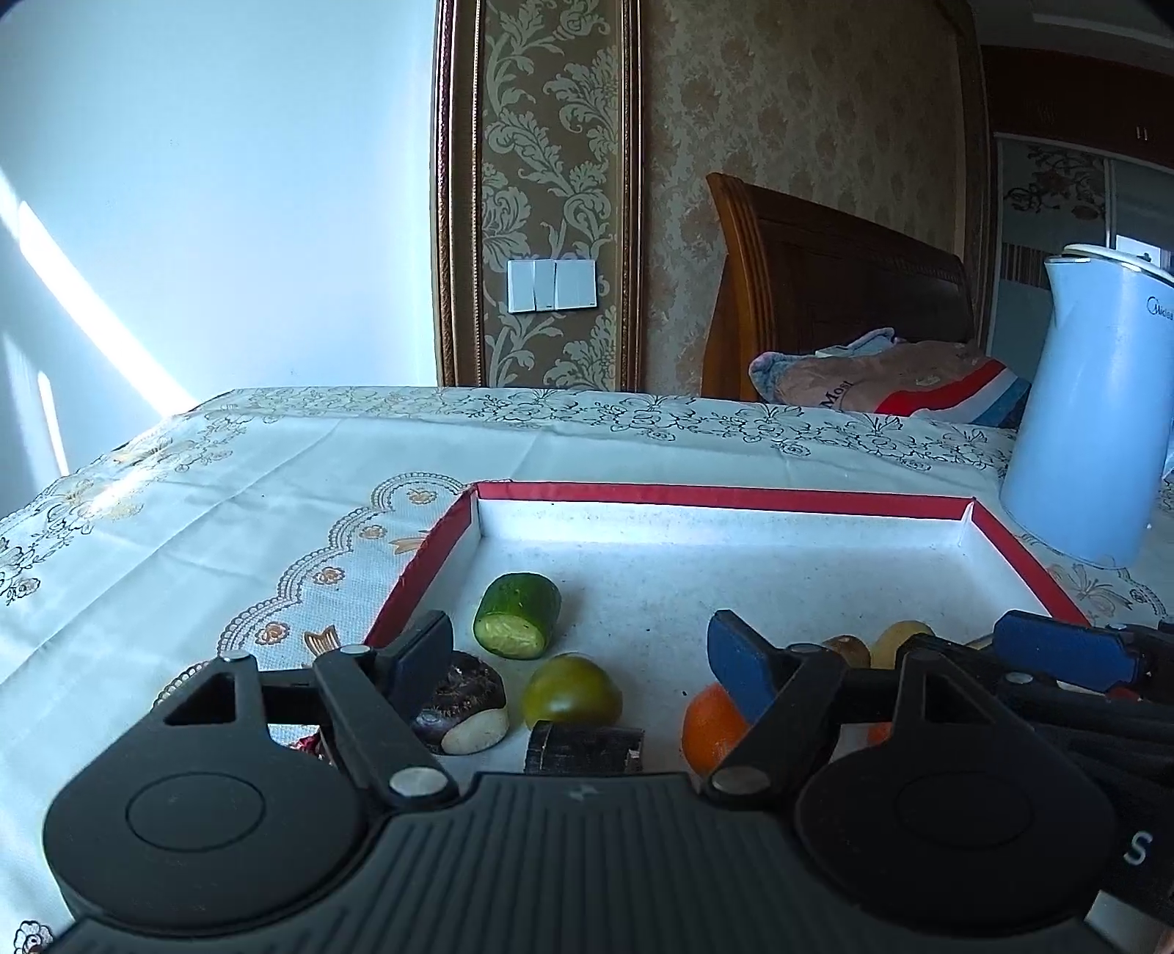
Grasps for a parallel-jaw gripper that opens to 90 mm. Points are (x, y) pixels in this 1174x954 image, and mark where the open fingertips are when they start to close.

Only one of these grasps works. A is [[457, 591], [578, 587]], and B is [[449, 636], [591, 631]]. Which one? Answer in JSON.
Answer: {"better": "B", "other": "misses"}

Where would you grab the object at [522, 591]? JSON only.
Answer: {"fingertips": [[453, 636], [587, 628]]}

